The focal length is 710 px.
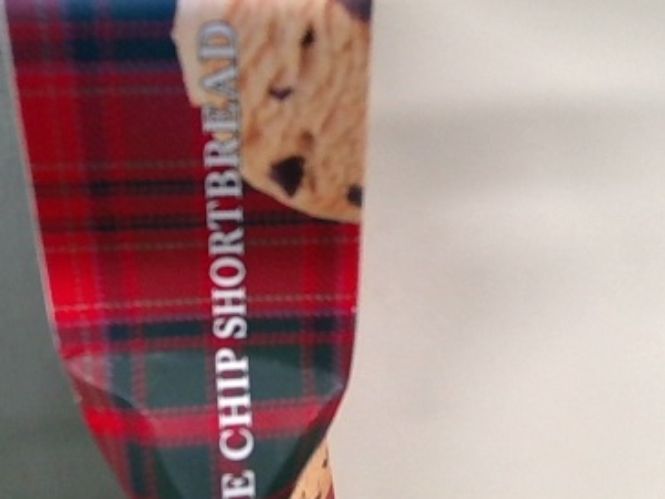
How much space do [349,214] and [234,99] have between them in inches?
0.82

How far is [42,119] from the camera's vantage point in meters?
0.084

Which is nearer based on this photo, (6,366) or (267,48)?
(267,48)

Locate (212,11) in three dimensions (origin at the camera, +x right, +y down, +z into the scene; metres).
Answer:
(-0.014, -0.028, 0.082)

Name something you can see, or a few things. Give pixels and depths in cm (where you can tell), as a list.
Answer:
- box (207,262): 9.1 cm
- tray (607,207)

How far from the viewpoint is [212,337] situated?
9.4cm

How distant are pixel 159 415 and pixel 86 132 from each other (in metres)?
0.038

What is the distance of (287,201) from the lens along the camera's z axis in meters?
0.090

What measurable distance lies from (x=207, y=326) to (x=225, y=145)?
0.079 feet

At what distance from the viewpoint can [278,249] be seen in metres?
0.092

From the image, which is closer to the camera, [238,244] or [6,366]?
[238,244]

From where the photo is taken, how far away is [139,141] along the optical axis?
0.086 meters

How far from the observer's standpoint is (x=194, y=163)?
0.088 meters

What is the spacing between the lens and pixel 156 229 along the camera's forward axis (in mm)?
89

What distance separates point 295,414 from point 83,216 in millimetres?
39

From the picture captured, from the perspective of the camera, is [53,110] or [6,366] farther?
[6,366]

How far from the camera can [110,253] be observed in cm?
9.0

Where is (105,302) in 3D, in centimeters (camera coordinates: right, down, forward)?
(-3.0, 0.7, 9.1)
